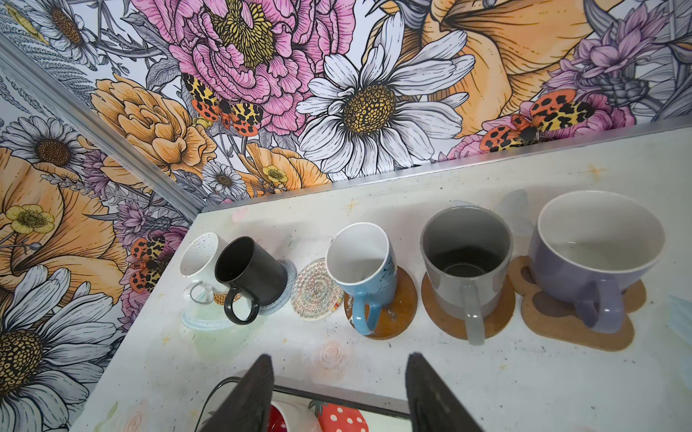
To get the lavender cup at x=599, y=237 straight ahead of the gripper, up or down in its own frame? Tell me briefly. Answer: Shift down.
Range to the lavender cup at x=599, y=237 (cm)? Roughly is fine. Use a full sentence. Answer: In camera coordinates, the lavender cup has a depth of 27 centimeters.
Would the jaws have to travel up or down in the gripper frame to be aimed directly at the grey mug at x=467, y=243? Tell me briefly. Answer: You'd move down.
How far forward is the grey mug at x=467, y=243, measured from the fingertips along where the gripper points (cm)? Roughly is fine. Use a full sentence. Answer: Moving straight along its axis, the tool tip reaches the level of the grey mug at x=467, y=243 after 19 centimeters.
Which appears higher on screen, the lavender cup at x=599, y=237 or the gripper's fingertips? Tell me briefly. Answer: In the frame, the lavender cup at x=599, y=237 appears higher than the gripper's fingertips.
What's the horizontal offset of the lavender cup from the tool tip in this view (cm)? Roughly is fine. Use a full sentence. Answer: The side-to-side move that centers the gripper on the lavender cup is 29 centimeters right.
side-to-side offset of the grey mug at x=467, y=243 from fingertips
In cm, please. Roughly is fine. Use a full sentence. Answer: Compared with the fingertips, the grey mug at x=467, y=243 sits off to the side by 16 centimeters right.
